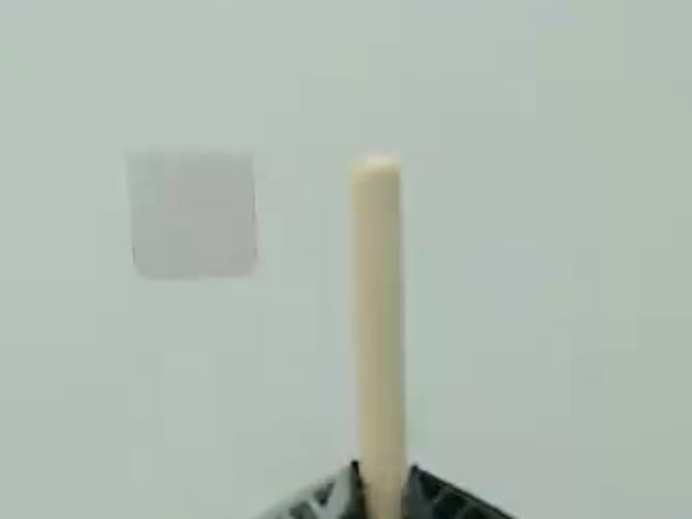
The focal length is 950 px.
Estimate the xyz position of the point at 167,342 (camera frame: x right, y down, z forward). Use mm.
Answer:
(-86, 41, 476)

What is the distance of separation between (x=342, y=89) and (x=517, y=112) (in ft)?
0.378

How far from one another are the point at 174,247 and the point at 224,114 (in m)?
0.071

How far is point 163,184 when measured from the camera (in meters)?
0.472

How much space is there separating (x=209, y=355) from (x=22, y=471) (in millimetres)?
99

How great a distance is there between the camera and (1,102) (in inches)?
17.51

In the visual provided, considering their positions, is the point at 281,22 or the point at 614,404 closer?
the point at 281,22

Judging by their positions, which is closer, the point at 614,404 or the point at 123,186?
the point at 123,186

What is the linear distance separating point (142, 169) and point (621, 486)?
0.373 metres

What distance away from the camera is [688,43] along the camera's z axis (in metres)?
0.621

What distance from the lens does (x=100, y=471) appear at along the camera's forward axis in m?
0.465

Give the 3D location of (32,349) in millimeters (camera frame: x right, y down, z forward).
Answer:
(-141, 41, 451)

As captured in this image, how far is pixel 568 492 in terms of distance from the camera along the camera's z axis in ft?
1.968

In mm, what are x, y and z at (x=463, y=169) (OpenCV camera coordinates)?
(68, -52, 550)

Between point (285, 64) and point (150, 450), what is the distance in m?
0.204

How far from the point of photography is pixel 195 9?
479 millimetres

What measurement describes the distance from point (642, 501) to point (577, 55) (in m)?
0.301

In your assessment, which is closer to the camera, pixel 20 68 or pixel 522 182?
pixel 20 68

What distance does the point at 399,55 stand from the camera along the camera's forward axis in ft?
1.731

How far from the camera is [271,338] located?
49.9 centimetres

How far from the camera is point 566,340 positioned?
0.591 metres
